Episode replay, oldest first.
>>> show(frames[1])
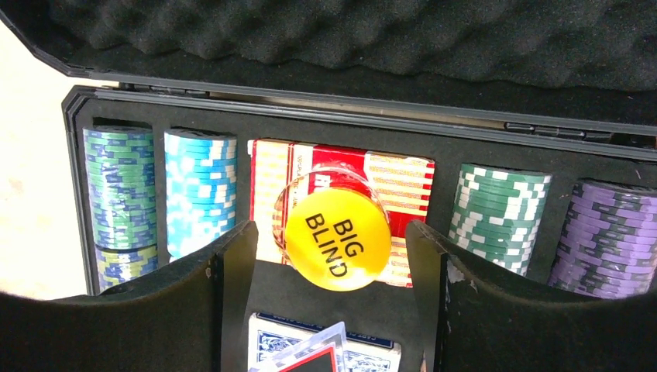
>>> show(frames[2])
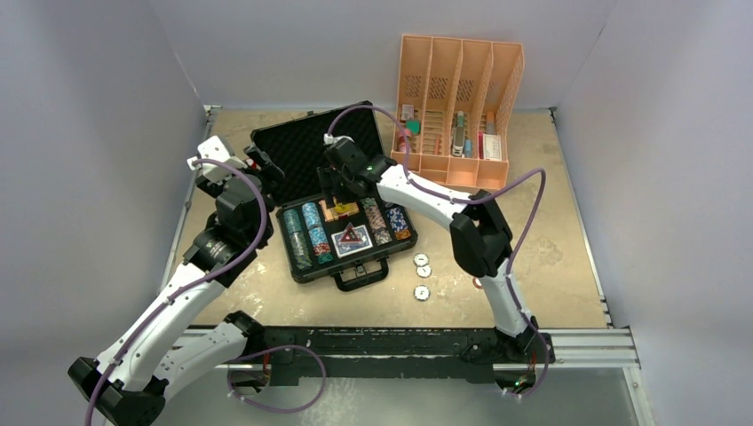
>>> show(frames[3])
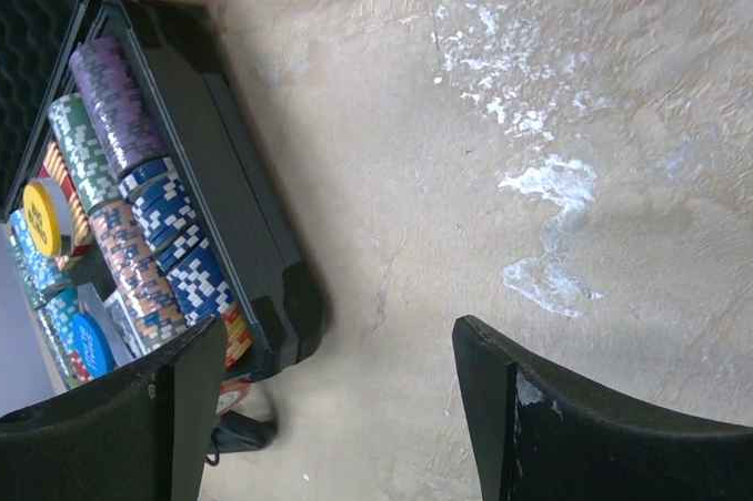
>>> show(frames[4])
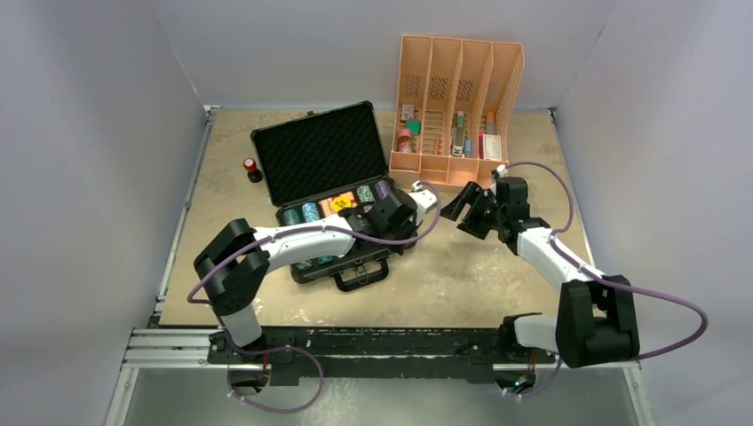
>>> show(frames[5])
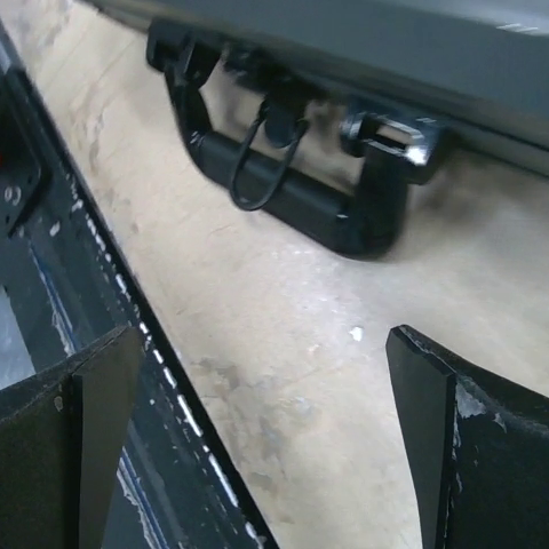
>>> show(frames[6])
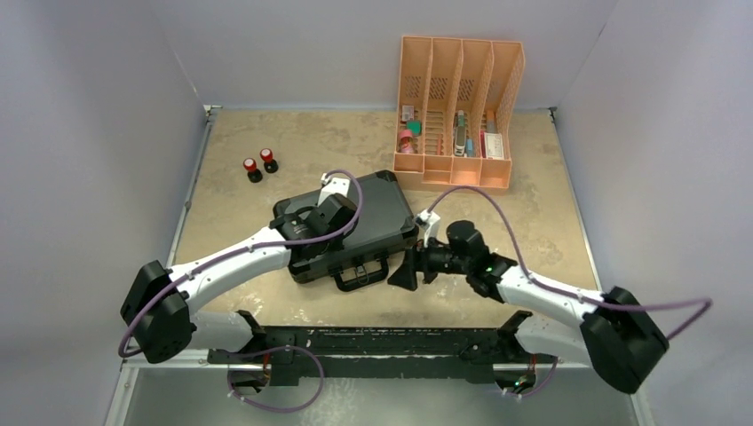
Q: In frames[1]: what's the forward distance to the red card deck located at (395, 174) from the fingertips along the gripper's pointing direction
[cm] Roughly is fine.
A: ~2 cm.
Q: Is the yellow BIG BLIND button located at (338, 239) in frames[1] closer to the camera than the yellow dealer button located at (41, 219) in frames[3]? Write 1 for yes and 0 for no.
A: 1
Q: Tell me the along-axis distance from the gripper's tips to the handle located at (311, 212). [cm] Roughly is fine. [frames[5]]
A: ~7 cm.
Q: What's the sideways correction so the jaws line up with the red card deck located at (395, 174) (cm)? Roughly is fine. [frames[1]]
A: Right 3 cm.
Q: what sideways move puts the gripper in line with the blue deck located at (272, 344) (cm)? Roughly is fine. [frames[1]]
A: Left 4 cm.
